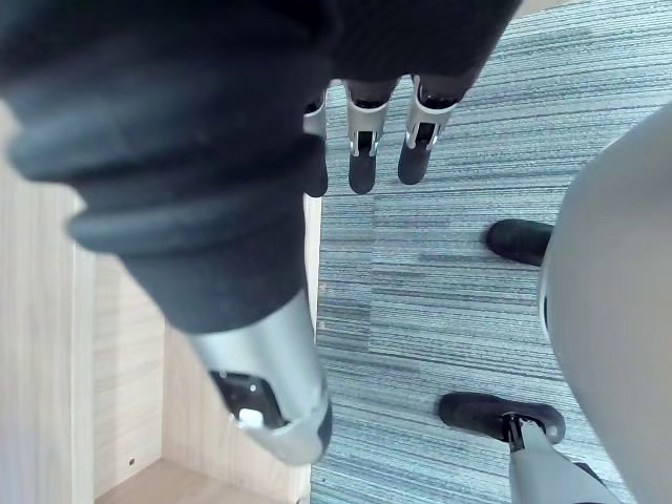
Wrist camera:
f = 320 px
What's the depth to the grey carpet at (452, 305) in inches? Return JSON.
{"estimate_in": 22.3}

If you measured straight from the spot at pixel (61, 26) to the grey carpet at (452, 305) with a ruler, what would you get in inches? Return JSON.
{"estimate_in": 23.4}

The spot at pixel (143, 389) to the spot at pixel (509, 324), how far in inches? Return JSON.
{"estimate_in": 28.5}

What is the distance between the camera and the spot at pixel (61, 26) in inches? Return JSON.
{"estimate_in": 1.5}

